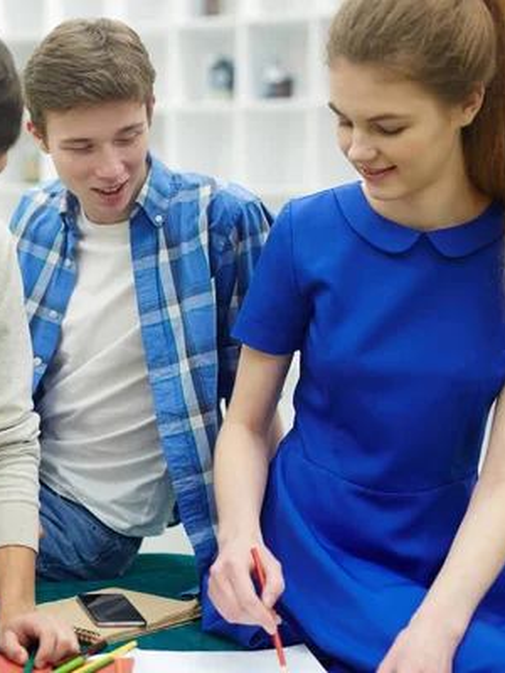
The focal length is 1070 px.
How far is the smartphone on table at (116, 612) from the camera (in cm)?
143.3
